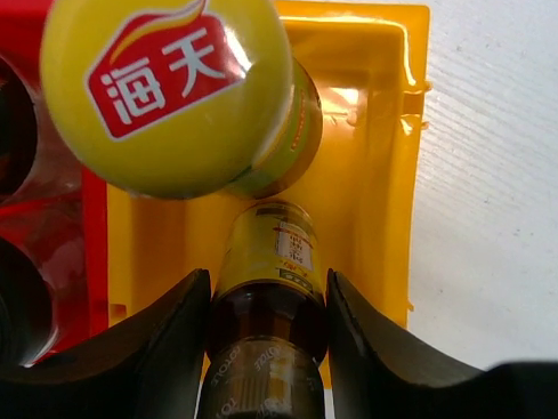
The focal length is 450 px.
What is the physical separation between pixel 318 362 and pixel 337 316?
0.069ft

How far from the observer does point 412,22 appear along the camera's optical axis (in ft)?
0.53

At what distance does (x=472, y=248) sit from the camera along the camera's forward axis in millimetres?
248

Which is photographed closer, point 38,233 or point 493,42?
point 38,233

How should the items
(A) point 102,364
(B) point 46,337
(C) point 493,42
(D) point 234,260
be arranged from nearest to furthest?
(A) point 102,364, (D) point 234,260, (B) point 46,337, (C) point 493,42

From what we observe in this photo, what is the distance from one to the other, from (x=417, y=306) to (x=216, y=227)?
0.407 feet

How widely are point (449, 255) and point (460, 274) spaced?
0.044ft

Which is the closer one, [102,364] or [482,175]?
[102,364]

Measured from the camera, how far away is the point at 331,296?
0.389 ft

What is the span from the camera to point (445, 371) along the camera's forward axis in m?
0.07

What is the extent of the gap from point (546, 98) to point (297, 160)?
0.592ft

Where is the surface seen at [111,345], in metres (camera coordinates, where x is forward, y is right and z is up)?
(0.083, -0.032, -0.026)

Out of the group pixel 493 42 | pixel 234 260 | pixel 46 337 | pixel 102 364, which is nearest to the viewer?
pixel 102 364

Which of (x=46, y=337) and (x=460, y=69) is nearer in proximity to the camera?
(x=46, y=337)

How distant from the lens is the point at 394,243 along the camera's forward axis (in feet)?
0.57

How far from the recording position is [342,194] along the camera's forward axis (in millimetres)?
246

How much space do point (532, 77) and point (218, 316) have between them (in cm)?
21.3

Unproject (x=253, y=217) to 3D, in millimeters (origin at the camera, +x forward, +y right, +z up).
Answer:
(169, -9, -3)

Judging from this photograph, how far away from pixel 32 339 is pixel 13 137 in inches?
2.91

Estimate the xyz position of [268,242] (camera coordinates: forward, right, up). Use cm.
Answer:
(14.5, -0.3, -1.1)

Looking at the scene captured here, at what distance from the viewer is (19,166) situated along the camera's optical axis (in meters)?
0.16

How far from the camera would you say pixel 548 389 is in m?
0.03

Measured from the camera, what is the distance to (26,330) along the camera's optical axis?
0.529ft
